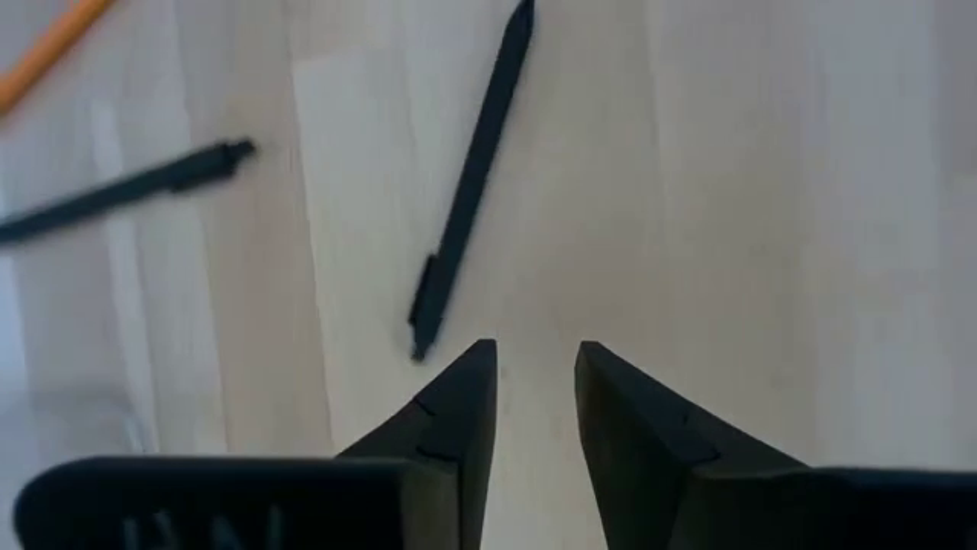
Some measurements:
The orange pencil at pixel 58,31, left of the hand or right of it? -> left
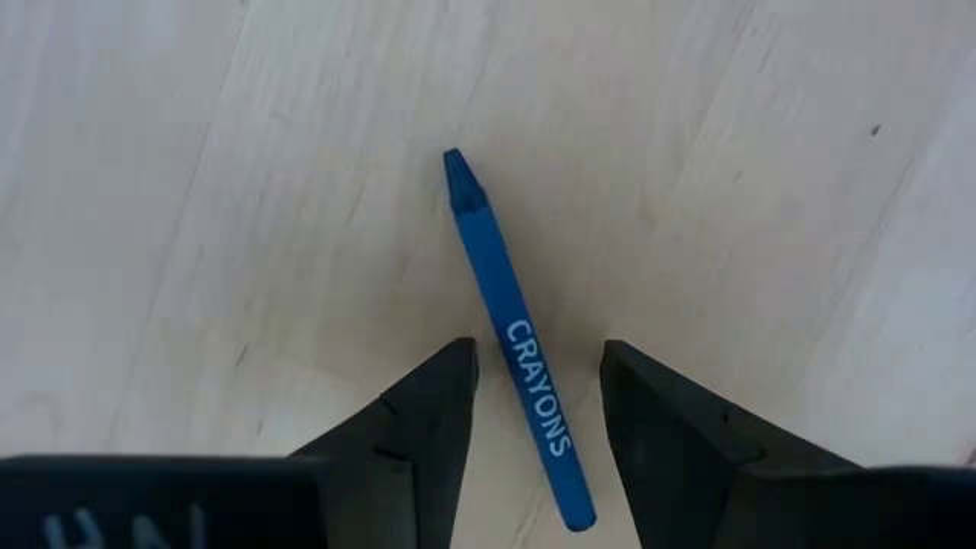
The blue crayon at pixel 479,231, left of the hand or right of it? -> left
